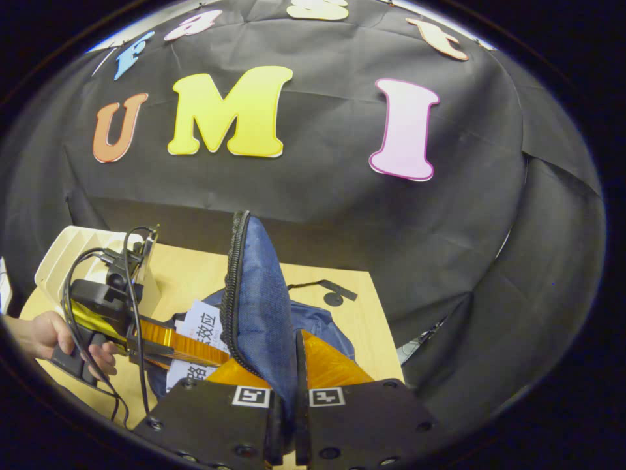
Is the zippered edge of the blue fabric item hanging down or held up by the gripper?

Held up

Is the table at (360,326) at less than 29 cm from the camera?

no

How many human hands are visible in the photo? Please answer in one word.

One

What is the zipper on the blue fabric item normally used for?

Opening and closing it

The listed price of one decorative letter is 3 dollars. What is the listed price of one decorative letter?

3 dollars

what depth is the point at (267,289) at

10.0 cm

